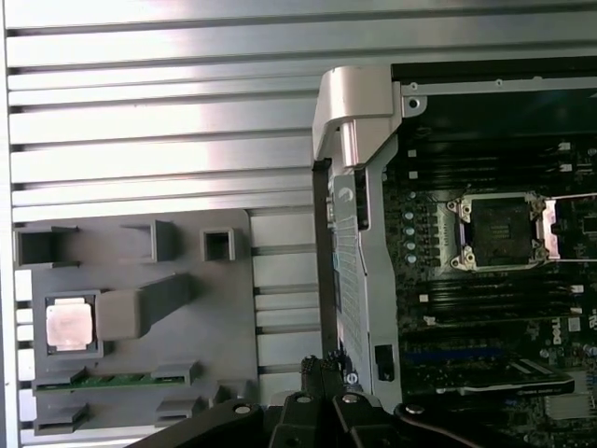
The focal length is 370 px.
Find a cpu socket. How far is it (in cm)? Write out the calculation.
Location: (498, 238)
Opposite edges: (457, 234), (536, 229)
Size in pixels = sqrt((536 - 457)^2 + (234 - 229)^2) = 79 px
Physical size: about 7.8 cm
Depth = focal length * physical size / size in pixels = 370 * 7.8 / 79 = 36.5 cm
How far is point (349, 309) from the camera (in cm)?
27.4
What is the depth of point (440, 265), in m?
0.36
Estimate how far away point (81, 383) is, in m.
0.34
